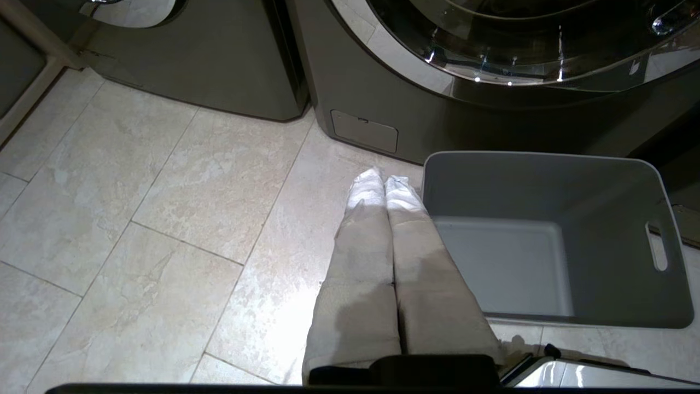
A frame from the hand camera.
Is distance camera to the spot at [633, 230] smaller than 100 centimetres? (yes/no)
Yes
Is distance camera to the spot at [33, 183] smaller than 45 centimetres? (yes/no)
No
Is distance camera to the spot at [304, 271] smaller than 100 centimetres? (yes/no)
Yes
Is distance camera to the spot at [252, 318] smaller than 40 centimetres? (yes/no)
No
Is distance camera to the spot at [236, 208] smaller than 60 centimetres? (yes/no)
No
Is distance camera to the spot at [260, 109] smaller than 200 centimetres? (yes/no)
Yes
